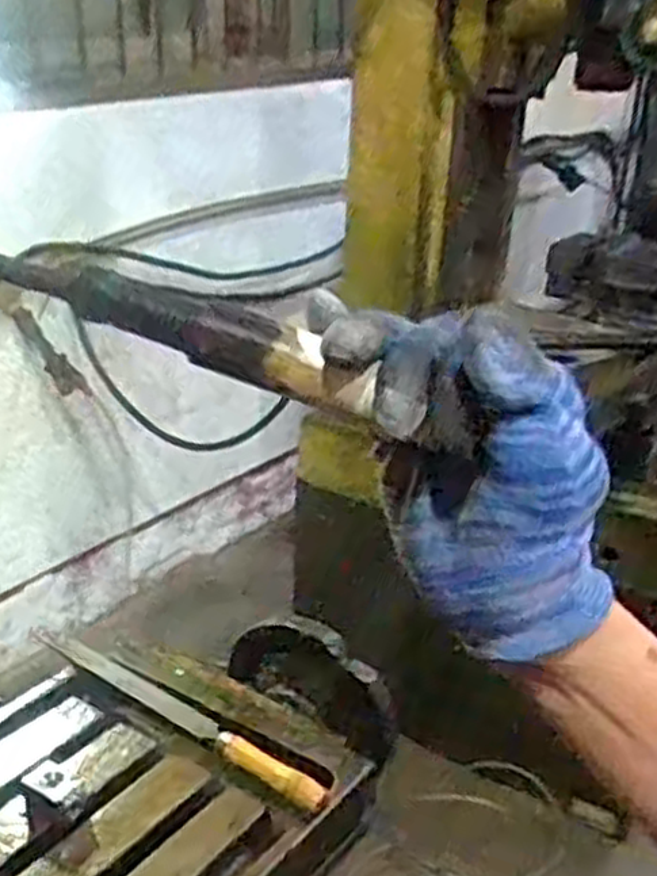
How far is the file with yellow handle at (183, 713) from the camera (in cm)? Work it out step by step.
Endpoints: (47, 633), (321, 810)
True size ≈ 22.6 cm
Apparent size = √((321 - 47)² + (810 - 633)²) = 326 px
Focal length ≈ 980 px
Distance = focal length × true size / apparent size = 980 × 22.6 / 326 = 67.9 cm
